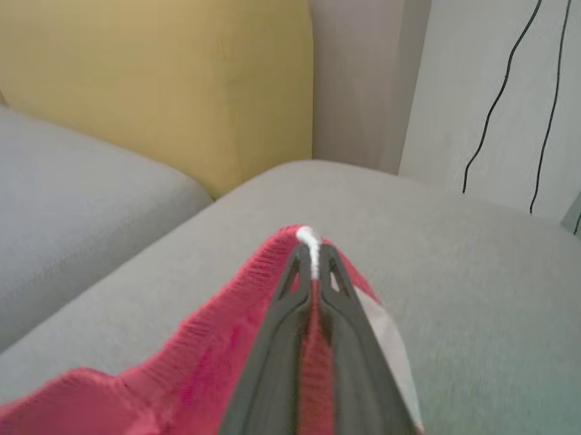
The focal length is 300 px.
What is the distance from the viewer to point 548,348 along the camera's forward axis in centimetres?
21.9

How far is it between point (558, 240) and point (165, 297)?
1.435 feet

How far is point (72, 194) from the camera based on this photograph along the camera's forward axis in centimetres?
46.0

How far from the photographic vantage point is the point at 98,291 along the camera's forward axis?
0.279 metres

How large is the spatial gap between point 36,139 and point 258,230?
0.574 meters

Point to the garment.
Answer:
(210, 362)

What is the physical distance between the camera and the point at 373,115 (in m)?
0.690

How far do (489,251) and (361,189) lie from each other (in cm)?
17.3

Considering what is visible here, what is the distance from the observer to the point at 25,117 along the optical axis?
28.90 inches

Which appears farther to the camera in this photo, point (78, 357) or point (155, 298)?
point (155, 298)

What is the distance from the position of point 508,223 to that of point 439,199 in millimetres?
89

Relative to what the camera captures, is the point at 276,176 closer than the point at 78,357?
No

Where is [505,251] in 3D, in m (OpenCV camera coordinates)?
(0.239, 0.038, 0.308)

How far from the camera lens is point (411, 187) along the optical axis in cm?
41.2

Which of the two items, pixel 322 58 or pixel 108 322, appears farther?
pixel 322 58

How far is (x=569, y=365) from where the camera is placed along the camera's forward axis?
20.8cm

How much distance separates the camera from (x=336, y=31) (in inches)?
25.12

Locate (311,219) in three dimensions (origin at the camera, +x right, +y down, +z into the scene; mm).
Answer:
(26, 3, 345)
